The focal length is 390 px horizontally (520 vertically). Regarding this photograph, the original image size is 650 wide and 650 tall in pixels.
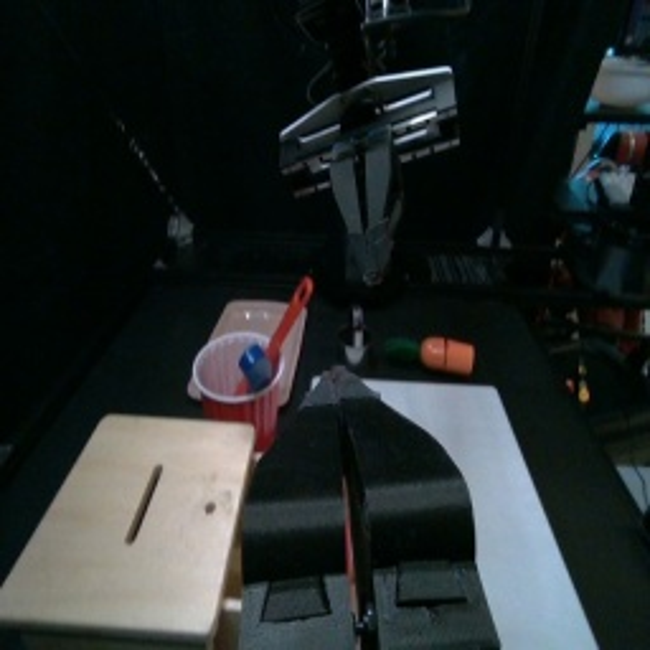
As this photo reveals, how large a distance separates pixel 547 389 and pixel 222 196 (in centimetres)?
72.8

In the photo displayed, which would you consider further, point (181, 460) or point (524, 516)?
point (524, 516)

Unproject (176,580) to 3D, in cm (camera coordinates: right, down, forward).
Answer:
(-9.7, 12.2, 24.9)

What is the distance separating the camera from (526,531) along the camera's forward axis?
383 mm

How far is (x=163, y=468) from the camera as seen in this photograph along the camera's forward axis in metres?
0.311

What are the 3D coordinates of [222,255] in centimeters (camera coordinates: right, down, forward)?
(-23.1, -11.8, 86.2)

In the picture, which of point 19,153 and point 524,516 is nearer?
point 524,516

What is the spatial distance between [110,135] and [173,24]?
0.844 feet

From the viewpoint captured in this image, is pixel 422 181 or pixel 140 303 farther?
pixel 422 181

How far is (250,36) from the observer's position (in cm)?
79.2

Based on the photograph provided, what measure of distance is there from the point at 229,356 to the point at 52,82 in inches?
15.72

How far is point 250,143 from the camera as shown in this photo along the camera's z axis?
2.836ft

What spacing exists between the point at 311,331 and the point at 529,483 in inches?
13.87

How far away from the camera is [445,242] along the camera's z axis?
89.1 centimetres

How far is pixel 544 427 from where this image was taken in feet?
1.583

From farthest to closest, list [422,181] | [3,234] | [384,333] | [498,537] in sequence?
[422,181] > [384,333] > [3,234] > [498,537]

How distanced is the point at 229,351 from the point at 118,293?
368mm

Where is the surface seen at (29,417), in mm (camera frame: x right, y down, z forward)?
(-385, 88, 501)

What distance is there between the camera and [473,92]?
794 mm

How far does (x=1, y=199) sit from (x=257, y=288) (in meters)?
0.392

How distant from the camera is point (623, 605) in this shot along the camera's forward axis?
335 millimetres

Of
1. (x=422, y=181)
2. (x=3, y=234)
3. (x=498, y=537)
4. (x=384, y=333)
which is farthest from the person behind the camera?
(x=422, y=181)

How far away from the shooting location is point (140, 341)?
2.086ft
